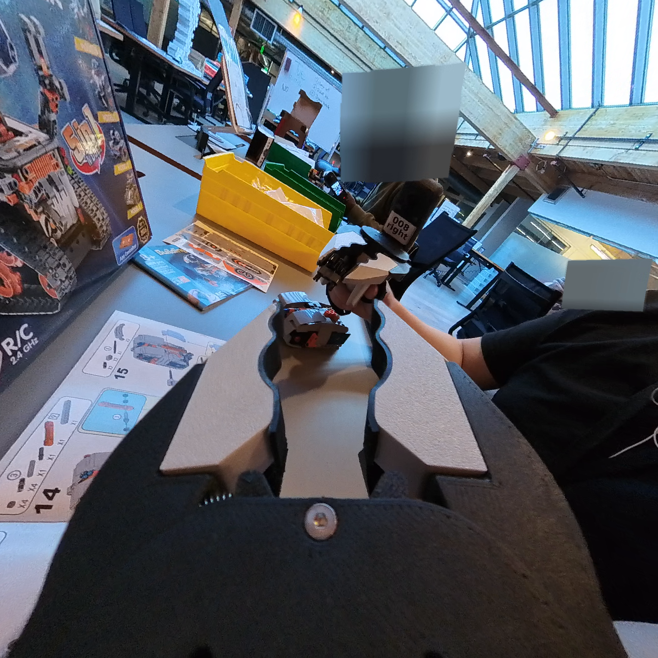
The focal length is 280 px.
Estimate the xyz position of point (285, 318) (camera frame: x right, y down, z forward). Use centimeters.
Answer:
(-5.6, -1.4, 36.2)

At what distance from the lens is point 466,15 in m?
4.49

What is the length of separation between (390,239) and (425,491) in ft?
1.15

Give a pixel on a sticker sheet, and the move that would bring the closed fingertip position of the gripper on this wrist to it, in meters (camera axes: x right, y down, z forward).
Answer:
(227, 256), offset (-0.173, -0.110, 0.320)

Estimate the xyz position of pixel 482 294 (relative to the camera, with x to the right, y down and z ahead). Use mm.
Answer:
(2761, -626, 4971)

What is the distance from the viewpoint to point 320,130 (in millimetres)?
3432

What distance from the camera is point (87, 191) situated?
0.768 ft

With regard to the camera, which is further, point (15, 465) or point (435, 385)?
point (15, 465)

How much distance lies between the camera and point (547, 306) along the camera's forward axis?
153.7 centimetres

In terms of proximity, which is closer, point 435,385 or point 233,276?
point 435,385

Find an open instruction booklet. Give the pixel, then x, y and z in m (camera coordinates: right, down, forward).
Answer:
(107, 391), at (-0.171, 0.048, 0.212)

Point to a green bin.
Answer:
(300, 181)

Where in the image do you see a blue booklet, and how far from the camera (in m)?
(192,274), 0.381 m

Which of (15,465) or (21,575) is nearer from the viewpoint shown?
(21,575)

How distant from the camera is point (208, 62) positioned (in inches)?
168.83

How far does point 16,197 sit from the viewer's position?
17.1cm

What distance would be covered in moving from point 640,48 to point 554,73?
1304mm

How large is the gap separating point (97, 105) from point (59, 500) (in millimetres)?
314

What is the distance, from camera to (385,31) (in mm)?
4643

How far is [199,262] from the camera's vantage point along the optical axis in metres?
0.42

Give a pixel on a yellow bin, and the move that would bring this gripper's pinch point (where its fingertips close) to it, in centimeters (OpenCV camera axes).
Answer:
(256,210), offset (-14.1, -21.8, 38.8)

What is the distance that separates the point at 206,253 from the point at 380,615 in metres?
0.48
